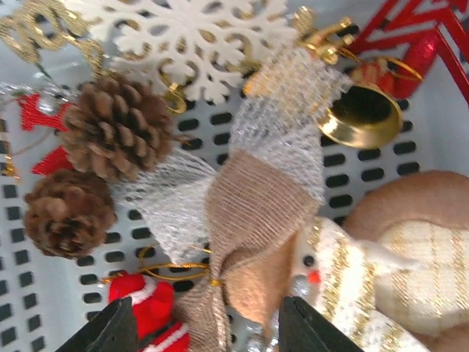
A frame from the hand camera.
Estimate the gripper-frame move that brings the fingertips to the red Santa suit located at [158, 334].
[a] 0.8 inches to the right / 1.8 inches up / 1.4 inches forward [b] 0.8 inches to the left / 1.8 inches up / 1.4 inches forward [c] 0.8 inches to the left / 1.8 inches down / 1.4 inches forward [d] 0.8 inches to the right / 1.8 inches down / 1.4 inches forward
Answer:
[c] 0.8 inches to the left / 1.8 inches down / 1.4 inches forward
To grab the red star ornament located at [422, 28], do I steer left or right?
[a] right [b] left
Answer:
[a] right
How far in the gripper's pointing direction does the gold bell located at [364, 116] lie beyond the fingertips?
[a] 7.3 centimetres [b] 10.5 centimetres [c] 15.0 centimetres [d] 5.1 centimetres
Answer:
[a] 7.3 centimetres
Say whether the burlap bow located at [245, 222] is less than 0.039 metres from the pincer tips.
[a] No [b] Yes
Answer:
[a] No
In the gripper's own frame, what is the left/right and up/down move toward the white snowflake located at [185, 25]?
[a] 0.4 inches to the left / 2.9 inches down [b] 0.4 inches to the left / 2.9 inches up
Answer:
[b] 0.4 inches to the left / 2.9 inches up
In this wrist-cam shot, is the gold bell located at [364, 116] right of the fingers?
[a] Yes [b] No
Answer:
[a] Yes
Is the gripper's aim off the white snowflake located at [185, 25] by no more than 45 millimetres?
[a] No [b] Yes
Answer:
[a] No
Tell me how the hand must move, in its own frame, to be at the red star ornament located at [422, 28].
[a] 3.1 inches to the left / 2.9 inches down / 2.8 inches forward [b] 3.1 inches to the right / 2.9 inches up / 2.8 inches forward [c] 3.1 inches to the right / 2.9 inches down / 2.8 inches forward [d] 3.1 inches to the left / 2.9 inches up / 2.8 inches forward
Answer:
[b] 3.1 inches to the right / 2.9 inches up / 2.8 inches forward
